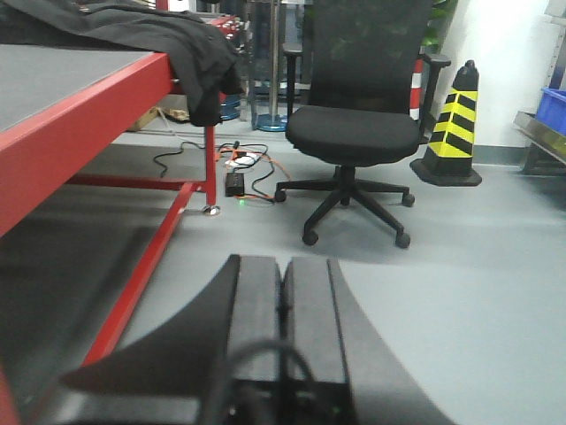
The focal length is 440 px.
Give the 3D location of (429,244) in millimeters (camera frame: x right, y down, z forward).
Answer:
(633, 217, 1756)

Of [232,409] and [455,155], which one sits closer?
[232,409]

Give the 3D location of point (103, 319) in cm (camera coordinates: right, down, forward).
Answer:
(-50.7, 38.4, 130.8)

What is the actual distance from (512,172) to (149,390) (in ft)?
9.162

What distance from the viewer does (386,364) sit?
0.078 m

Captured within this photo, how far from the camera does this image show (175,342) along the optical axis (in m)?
0.078

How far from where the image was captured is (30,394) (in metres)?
1.064

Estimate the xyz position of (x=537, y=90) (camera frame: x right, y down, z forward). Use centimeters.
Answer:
(142.5, -53.8, 234.9)

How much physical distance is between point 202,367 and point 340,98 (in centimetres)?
191.4

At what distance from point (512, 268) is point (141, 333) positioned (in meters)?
1.329

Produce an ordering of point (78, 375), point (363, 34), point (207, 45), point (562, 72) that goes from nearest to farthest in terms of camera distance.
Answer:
point (78, 375)
point (207, 45)
point (363, 34)
point (562, 72)

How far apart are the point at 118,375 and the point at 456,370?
4.319ft

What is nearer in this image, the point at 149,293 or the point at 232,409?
the point at 232,409

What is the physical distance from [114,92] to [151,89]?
0.636ft

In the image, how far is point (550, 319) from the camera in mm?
1383

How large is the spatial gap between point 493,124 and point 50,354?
2396 millimetres

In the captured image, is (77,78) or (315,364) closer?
(315,364)

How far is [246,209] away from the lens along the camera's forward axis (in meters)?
1.967

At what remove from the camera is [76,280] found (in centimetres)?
146.4

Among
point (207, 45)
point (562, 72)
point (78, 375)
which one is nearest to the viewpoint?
point (78, 375)

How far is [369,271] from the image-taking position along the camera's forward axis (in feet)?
5.185

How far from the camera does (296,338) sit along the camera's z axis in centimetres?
8.5

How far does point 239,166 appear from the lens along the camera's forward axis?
2.342 meters
